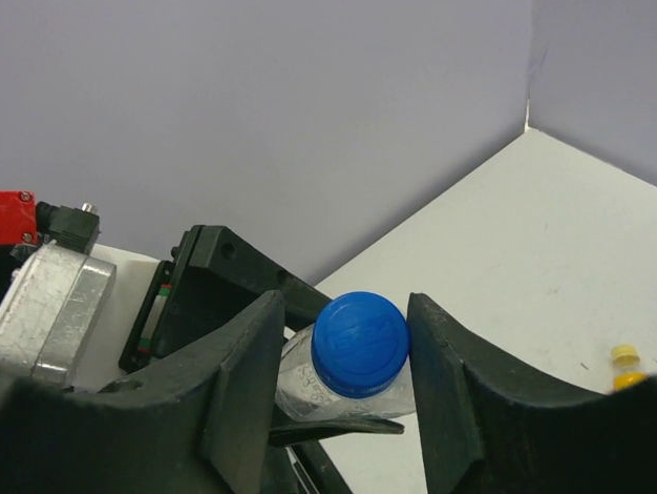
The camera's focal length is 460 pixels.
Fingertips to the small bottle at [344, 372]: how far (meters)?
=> 0.028 m
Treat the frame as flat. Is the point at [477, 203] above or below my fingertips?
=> Above
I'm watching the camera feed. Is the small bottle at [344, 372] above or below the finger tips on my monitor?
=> Below
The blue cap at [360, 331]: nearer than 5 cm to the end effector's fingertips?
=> Yes
